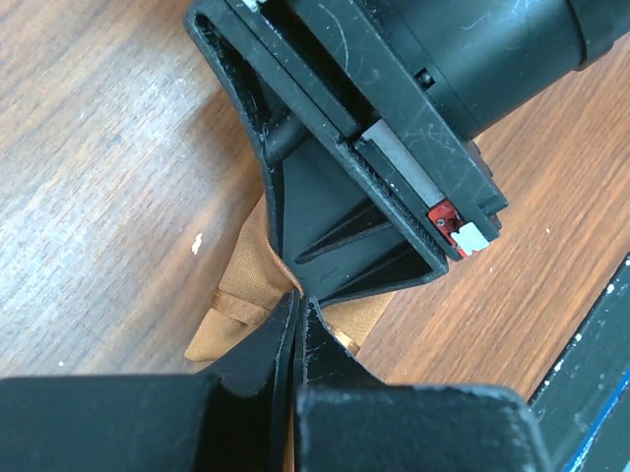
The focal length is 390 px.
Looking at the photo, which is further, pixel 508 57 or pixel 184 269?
pixel 184 269

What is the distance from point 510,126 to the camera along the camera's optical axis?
0.219 meters

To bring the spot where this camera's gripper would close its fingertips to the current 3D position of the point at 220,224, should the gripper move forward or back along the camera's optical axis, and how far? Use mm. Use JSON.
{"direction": "forward", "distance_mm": 24}

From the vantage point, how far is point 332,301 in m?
0.148

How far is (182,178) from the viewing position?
16.5 cm

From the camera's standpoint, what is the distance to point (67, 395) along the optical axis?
0.033 meters

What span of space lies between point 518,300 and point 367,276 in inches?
5.75

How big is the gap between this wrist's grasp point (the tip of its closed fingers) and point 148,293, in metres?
0.069

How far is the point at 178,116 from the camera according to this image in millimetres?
161

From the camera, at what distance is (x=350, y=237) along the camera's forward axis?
12.5 cm

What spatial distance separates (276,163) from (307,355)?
0.186ft

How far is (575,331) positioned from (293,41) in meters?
0.270

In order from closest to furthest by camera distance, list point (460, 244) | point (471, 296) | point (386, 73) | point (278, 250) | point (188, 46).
1. point (386, 73)
2. point (460, 244)
3. point (278, 250)
4. point (188, 46)
5. point (471, 296)

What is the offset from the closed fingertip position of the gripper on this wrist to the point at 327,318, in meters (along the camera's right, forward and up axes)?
(0.011, 0.012, -0.008)

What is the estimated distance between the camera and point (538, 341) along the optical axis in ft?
0.810

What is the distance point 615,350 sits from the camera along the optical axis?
0.882 feet

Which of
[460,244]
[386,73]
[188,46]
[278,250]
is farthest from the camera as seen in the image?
[188,46]

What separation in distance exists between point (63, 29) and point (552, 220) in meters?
0.270

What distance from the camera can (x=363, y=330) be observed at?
0.166 metres

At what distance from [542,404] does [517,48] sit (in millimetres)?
249

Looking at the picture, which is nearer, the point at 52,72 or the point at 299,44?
the point at 299,44

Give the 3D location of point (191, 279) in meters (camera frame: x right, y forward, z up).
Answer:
(-0.058, 0.171, -0.018)

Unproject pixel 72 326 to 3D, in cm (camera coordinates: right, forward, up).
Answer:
(-10.3, 15.7, -3.6)

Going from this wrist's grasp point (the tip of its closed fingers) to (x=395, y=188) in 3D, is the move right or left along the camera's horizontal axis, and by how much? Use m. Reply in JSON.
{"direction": "right", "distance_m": 0.028}

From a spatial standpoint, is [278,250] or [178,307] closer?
[278,250]

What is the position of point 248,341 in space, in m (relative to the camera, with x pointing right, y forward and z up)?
(-0.018, 0.095, -0.026)

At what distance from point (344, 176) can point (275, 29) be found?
0.047 m
